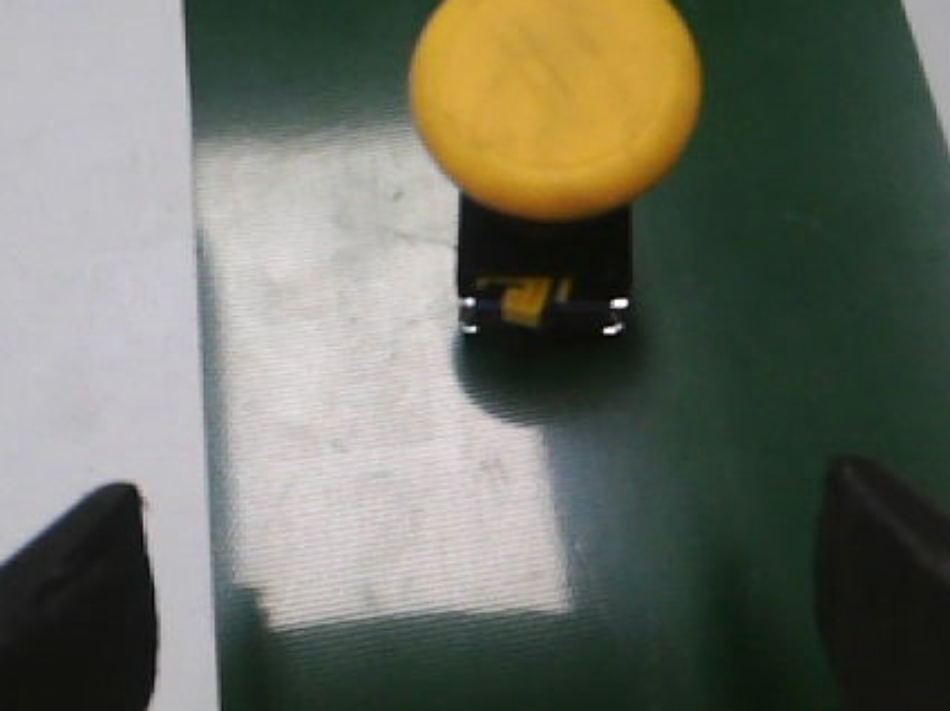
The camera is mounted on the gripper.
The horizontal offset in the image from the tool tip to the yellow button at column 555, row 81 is 0.006 m right.
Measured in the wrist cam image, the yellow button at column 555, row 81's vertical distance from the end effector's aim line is 0.044 m up.
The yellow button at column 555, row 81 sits 0.133 m from the camera.
